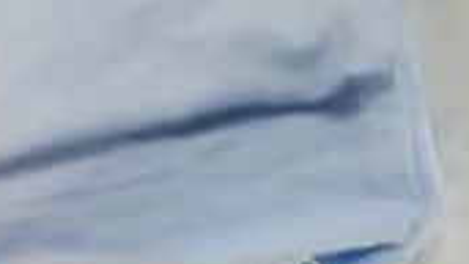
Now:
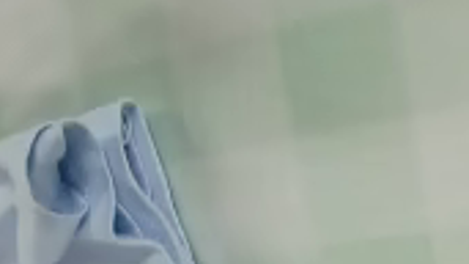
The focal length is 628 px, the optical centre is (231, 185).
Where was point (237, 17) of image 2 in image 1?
out of view
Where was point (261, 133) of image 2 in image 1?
out of view
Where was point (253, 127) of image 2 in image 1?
out of view
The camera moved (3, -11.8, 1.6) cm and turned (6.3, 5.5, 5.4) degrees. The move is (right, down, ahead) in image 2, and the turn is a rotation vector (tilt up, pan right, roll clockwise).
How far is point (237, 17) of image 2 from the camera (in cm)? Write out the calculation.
Same point in image 1: out of view, so can't triangulate
Depth ≈ 23.5 cm
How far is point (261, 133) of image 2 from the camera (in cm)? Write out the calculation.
Same point in image 1: out of view, so can't triangulate
Depth ≈ 23.7 cm
